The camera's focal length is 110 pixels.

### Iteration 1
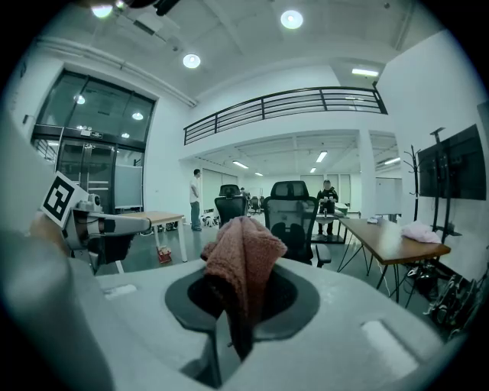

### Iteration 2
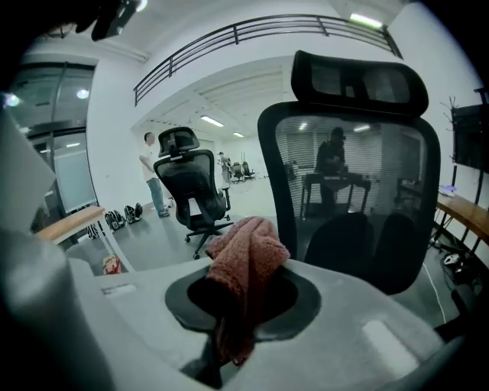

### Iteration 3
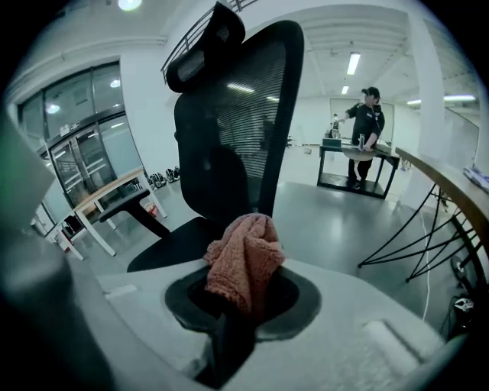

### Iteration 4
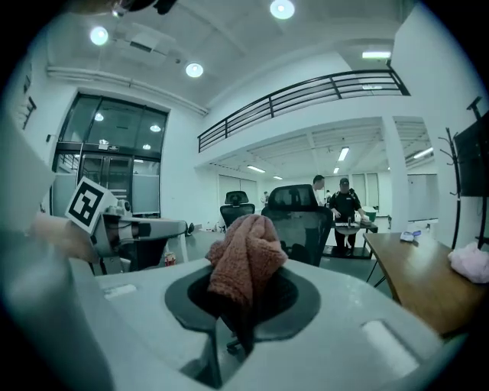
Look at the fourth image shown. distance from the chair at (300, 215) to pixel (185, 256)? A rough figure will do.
5 ft.
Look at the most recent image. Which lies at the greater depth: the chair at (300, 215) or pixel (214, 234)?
Pixel (214, 234).
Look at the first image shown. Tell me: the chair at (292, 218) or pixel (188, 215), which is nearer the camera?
The chair at (292, 218).
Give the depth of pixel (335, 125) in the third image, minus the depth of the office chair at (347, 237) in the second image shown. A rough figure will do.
12 ft.
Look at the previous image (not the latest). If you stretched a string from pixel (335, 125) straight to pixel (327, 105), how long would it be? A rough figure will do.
4 ft.
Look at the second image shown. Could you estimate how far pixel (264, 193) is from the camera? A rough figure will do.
12 ft.
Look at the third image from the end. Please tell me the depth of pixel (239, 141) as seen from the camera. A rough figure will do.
18 ft.
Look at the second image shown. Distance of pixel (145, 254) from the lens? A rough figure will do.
4 ft.
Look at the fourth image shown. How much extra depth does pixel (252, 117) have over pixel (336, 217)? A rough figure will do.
3 ft.
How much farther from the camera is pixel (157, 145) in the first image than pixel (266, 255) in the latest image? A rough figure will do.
10 ft.
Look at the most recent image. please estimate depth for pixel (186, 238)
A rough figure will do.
10 ft.
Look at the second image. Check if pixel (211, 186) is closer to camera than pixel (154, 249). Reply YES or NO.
YES.
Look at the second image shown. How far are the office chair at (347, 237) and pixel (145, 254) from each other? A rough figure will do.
6 ft.
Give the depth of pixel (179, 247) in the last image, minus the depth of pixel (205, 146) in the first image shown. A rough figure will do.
-3 ft.
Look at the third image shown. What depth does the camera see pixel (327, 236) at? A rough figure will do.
3 ft.
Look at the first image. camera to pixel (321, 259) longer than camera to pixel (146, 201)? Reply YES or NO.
NO.
